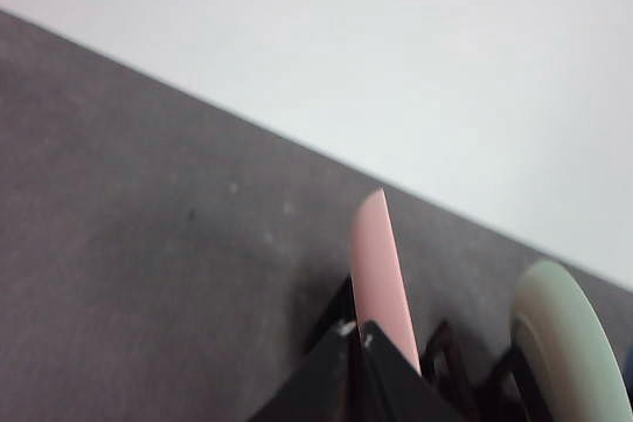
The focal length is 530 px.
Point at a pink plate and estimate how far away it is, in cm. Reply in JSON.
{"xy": [382, 283], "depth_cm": 27.7}
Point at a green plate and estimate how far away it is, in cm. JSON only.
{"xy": [575, 375], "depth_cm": 32.0}
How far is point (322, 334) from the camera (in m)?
0.404
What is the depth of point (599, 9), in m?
0.666
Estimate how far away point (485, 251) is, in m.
0.759
